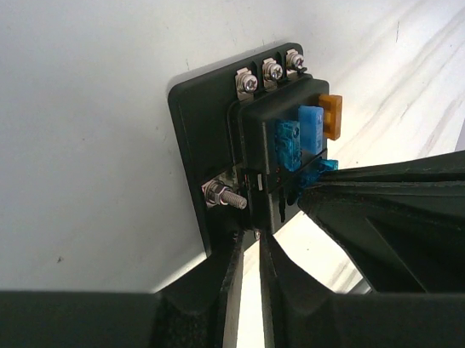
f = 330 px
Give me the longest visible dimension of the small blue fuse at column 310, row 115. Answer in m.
0.018 m
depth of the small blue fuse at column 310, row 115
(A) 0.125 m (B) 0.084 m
A
